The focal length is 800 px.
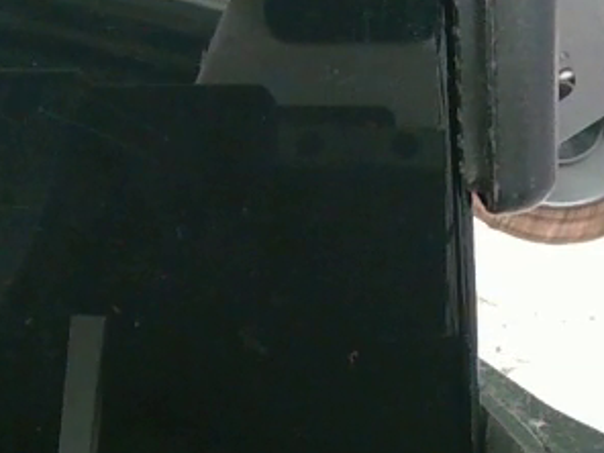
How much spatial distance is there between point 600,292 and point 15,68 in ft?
0.883

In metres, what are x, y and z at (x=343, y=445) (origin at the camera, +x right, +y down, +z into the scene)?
(0.006, 0.029, 0.106)

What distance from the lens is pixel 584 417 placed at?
0.970 feet

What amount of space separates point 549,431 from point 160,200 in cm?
5.6

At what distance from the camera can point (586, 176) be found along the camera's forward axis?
31.8 cm

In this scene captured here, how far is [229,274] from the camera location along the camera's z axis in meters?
0.099

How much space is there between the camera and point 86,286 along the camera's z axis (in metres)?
0.099

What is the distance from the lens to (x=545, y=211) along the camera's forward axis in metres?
0.317

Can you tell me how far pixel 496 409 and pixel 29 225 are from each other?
0.214 ft

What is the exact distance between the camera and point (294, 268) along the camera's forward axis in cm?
9.9

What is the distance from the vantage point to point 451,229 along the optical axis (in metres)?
0.097

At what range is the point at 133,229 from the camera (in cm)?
9.7

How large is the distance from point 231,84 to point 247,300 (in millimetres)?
27

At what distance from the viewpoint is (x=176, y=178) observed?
0.312ft

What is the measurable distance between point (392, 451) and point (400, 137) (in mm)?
43

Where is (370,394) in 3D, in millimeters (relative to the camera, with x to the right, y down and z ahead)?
(9, 22, 104)

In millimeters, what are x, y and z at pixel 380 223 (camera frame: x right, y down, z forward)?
(9, 0, 97)

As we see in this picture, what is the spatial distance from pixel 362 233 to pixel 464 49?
0.024m
